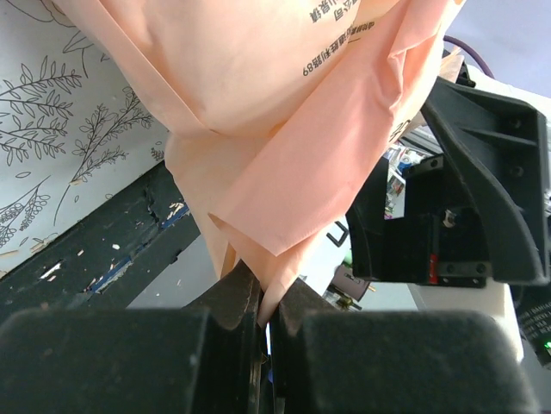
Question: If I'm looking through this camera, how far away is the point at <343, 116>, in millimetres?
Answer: About 94 millimetres from the camera.

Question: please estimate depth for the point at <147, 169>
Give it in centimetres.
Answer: Estimated at 21.2 centimetres.

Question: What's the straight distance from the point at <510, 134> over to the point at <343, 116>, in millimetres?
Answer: Somewhere around 154 millimetres.

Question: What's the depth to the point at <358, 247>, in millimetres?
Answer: I'd say 263 millimetres.

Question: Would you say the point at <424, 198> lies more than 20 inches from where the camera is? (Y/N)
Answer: N.

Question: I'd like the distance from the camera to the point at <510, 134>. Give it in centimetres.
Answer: It's 19.2 centimetres away.

